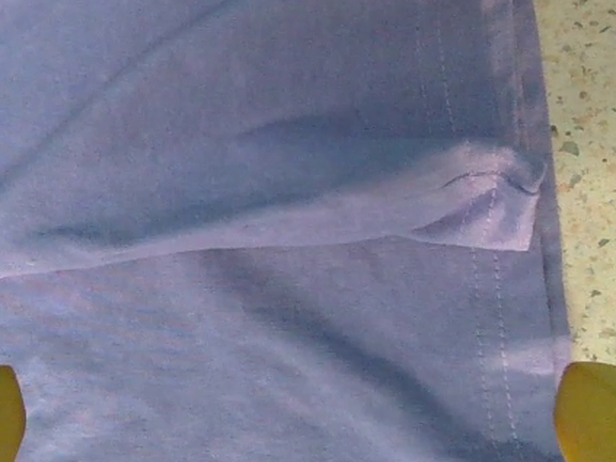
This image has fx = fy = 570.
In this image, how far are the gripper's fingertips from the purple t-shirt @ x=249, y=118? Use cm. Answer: 11.3
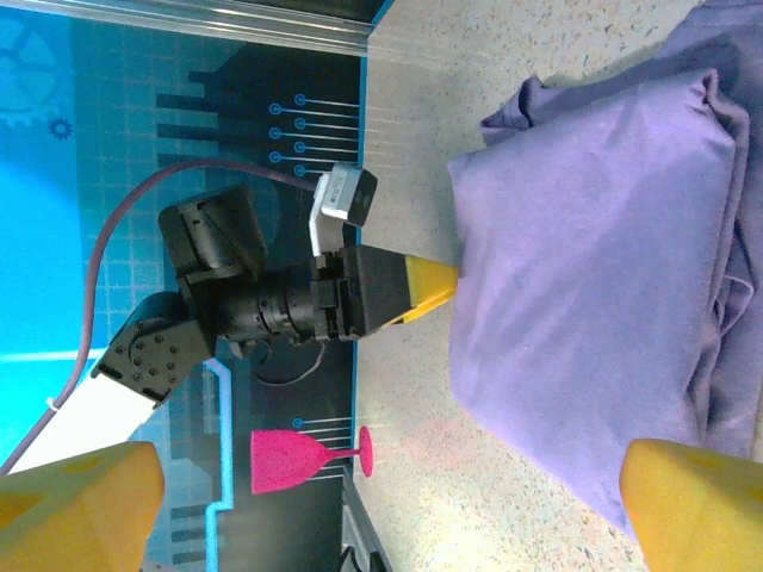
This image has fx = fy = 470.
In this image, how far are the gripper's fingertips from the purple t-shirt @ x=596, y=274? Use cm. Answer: 15.9
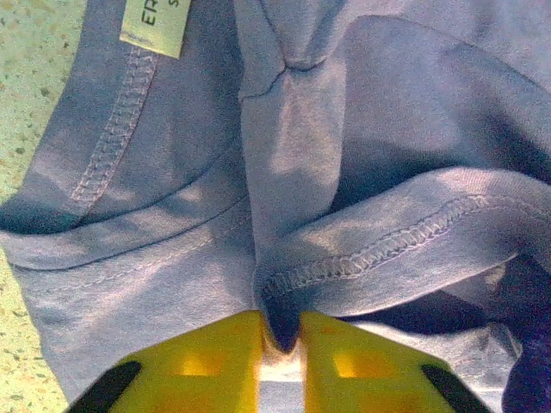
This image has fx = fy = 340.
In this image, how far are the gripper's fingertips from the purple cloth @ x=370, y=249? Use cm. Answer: 3.4
